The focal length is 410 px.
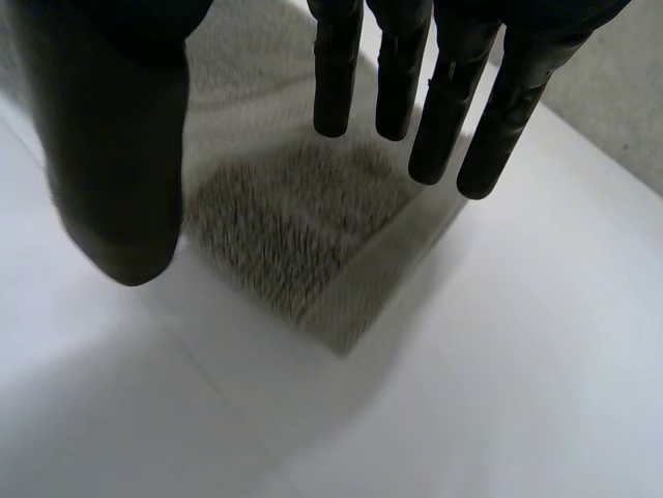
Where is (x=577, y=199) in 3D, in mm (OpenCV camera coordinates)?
(234, -43, 380)

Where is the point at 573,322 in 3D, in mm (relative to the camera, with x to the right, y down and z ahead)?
(173, 54, 286)

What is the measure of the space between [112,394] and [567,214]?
367 millimetres

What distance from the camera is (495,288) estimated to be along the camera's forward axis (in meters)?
0.28

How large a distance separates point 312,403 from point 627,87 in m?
0.50

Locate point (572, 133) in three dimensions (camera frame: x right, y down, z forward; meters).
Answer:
(0.283, -0.130, 0.469)

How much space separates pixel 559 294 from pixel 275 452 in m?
0.23

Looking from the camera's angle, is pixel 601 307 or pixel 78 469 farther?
pixel 601 307

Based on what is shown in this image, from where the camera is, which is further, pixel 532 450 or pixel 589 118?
pixel 589 118

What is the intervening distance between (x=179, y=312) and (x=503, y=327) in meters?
0.20

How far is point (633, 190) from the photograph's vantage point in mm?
442

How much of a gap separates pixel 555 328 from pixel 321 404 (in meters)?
0.18

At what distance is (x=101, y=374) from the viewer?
16.9cm

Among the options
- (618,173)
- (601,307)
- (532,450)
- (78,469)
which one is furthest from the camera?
(618,173)

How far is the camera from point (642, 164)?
472 mm

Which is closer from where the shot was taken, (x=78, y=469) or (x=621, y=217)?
(x=78, y=469)

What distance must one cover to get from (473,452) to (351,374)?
0.248ft

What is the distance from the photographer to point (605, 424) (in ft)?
0.81

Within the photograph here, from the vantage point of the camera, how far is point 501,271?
287 mm

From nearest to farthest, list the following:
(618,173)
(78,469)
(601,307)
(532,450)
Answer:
(78,469), (532,450), (601,307), (618,173)

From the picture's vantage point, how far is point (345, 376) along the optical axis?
0.678ft

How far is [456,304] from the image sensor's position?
25.7 cm

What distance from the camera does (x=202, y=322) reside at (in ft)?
0.64
